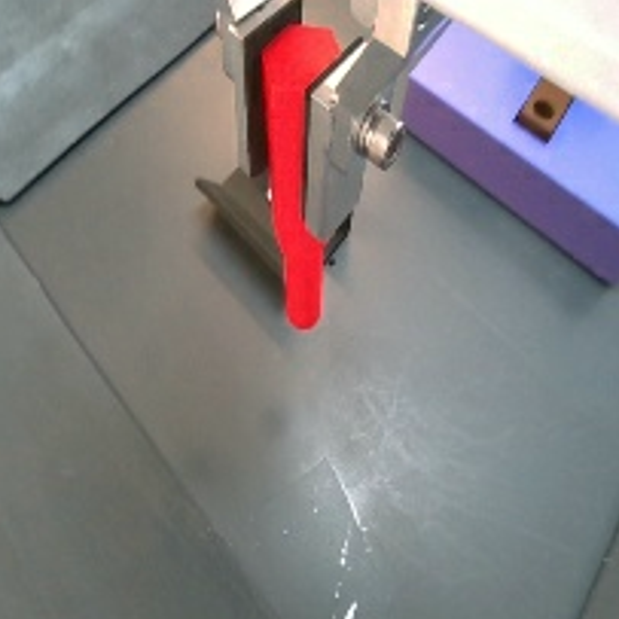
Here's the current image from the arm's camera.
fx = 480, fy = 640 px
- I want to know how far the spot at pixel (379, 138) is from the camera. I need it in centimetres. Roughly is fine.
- Around 10 centimetres
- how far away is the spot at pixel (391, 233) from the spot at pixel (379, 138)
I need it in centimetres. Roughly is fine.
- Around 36 centimetres
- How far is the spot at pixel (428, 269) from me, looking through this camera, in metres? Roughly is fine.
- Around 0.45 metres
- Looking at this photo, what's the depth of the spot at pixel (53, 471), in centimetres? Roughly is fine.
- Around 30 centimetres
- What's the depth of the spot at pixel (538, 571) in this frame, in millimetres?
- Around 361 millimetres
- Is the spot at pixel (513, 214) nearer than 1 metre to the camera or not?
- Yes
